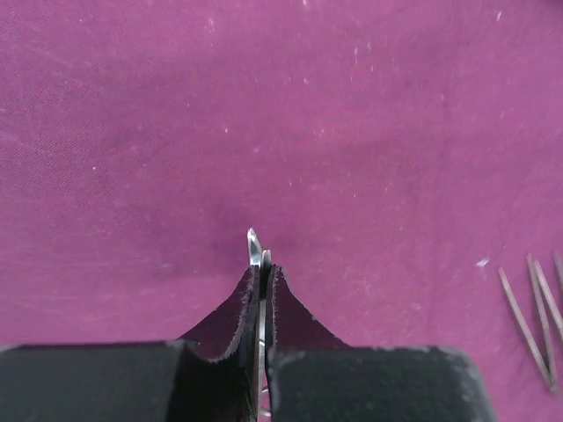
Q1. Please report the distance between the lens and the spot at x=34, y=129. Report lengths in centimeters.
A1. 13.9 cm

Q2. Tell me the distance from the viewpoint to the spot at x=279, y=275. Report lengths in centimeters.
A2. 13.0 cm

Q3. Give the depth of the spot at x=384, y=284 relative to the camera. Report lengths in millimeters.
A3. 189 mm

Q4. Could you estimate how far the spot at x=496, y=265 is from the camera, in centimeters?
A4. 19.3 cm

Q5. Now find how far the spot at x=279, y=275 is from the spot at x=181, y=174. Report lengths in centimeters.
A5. 6.4 cm

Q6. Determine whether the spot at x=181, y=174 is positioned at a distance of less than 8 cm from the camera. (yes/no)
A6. no

